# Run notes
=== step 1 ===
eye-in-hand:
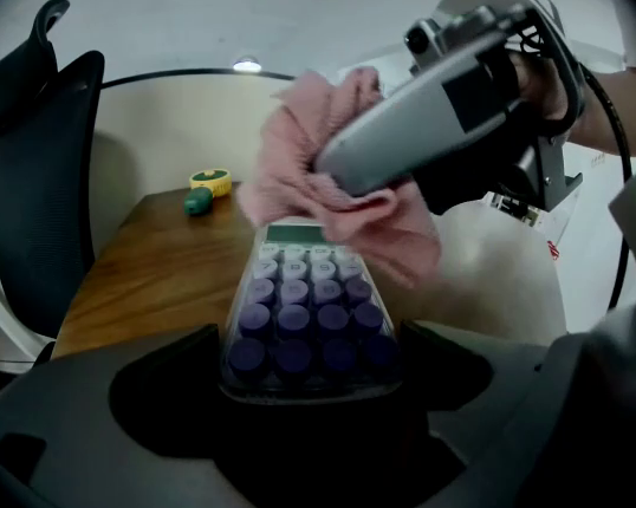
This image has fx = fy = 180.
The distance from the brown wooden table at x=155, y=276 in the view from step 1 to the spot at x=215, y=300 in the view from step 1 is 7 cm.
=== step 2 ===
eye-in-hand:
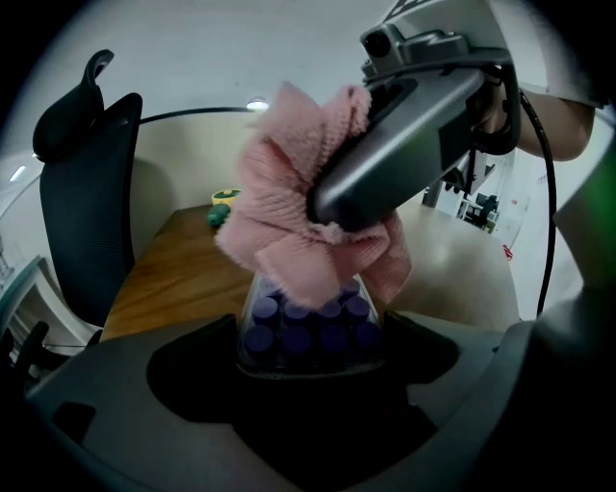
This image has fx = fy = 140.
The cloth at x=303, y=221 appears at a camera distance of 6 cm.
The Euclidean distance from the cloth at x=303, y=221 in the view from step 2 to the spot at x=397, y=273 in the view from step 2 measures 6 cm.
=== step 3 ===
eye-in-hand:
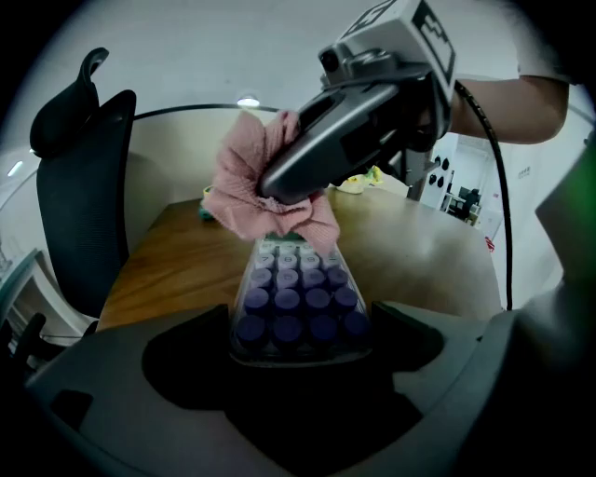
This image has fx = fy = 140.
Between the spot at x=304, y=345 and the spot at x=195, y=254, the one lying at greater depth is the spot at x=195, y=254.
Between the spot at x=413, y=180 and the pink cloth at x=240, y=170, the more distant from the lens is the spot at x=413, y=180.
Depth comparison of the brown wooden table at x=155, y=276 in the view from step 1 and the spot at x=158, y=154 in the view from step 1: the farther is the spot at x=158, y=154 in the view from step 1.
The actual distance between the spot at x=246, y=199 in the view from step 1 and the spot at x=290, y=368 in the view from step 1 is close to 8 cm.
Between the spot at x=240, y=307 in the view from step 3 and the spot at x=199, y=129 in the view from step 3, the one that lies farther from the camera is the spot at x=199, y=129 in the view from step 3.
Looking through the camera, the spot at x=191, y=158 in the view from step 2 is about 28 cm away.
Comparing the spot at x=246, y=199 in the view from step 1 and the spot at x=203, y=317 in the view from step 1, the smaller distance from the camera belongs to the spot at x=246, y=199 in the view from step 1.
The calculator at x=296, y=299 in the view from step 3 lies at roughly 9 cm from the camera.
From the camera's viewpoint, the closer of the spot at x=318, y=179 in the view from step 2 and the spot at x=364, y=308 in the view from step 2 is the spot at x=318, y=179 in the view from step 2.
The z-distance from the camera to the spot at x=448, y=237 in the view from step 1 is 25 cm.
